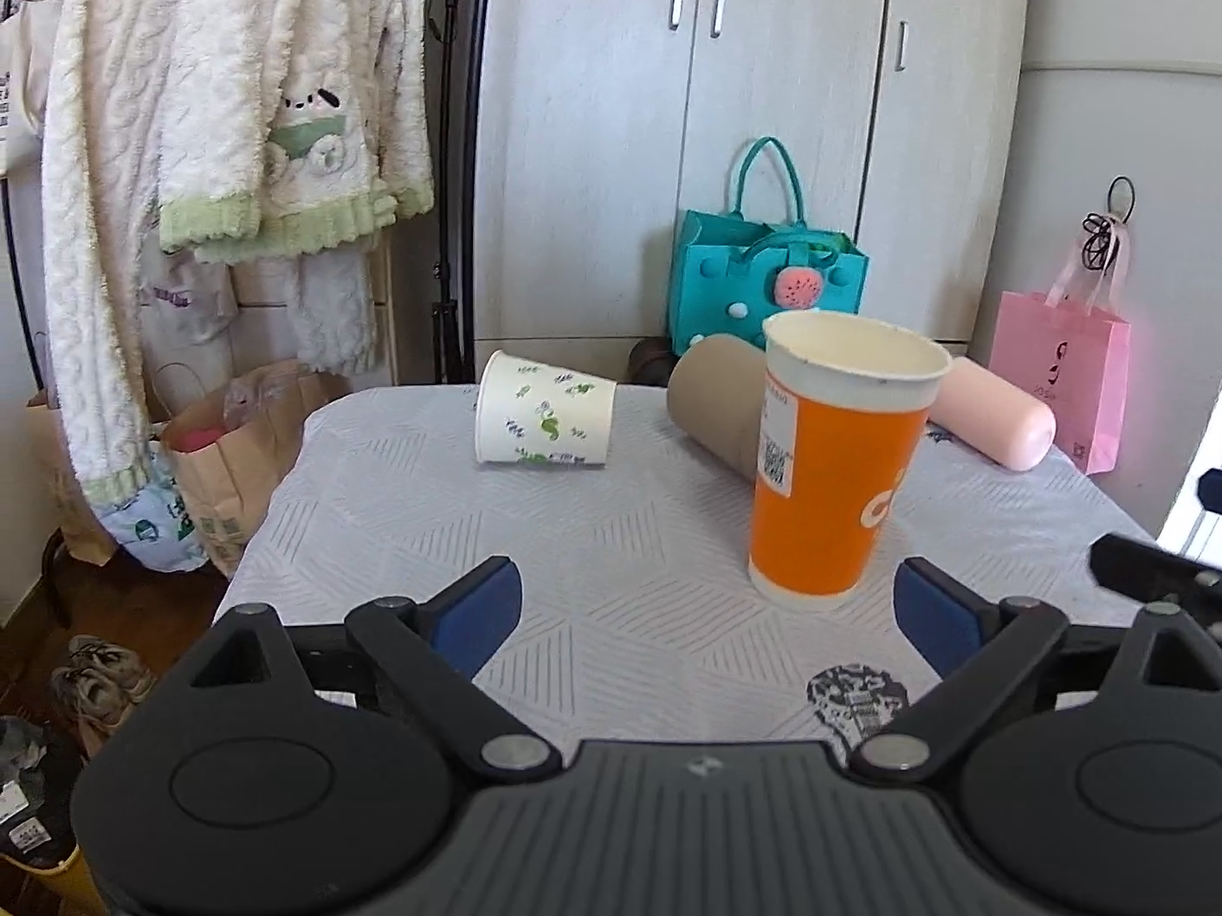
- Suppose someone pokes the orange cup at pixel (854, 385) so it slides right in the picture; does it go away from the centre or toward the centre of the frame?
- away from the centre
- At a constant speed, which of the white paper cup at pixel (536, 413) or the orange cup at pixel (854, 385) would the camera reach later if heading straight for it?
- the white paper cup
- After turning the image a quarter turn clockwise, would the white paper cup at pixel (536, 413) sit below or above the orange cup at pixel (854, 385)?
- above
